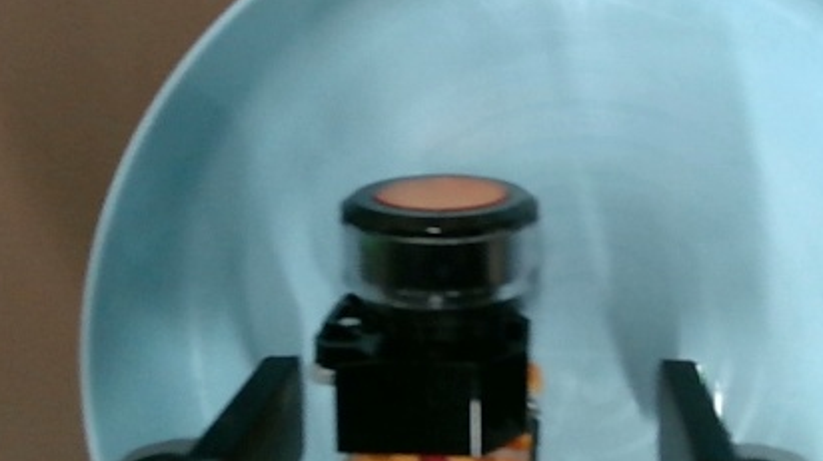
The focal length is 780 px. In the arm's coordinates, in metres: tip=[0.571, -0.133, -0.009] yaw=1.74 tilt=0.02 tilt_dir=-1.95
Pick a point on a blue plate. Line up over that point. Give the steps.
Blue plate: pixel (804, 186)
Going straight down, the gripper lands at: (479, 416)
Offset right in the picture ≈ 0.065 m
Offset up in the picture ≈ 0.050 m
Picture right, in the arm's axes = (cos(yaw), sin(yaw)) = (cos(1.74), sin(1.74)) = (-0.168, 0.986)
Picture up, in the arm's axes = (-sin(yaw), cos(yaw)) = (-0.986, -0.168)
Move = offset right * picture right + offset up * picture up = 0.065 * (-0.168, 0.986) + 0.050 * (-0.986, -0.168) = (-0.060, 0.056) m
Goal = tip + move = (0.571, -0.133) + (-0.060, 0.056) = (0.511, -0.077) m
Distance to move = sqrt((-0.060)^2 + 0.056^2) = 0.082 m
Lined up before moving (within 0.02 m)? 0.082 >= 0.02, so no
